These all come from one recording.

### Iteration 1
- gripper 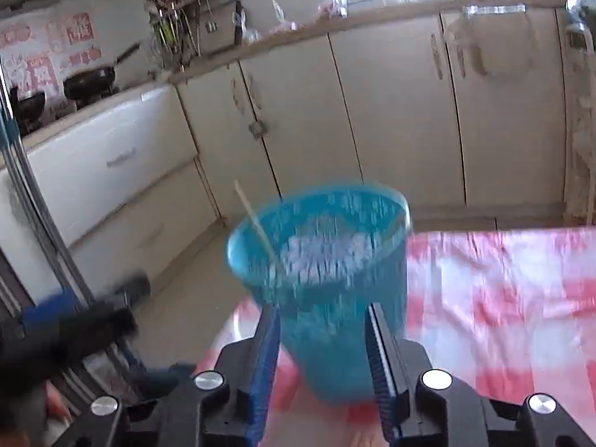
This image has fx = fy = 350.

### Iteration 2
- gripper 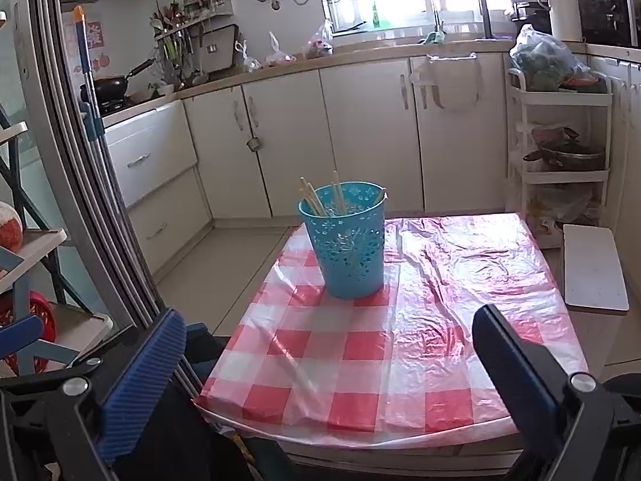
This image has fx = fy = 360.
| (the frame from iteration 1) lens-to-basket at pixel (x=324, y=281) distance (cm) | 19.9 |
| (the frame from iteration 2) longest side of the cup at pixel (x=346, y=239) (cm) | 19.2 |
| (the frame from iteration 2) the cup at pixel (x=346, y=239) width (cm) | 11.5 |
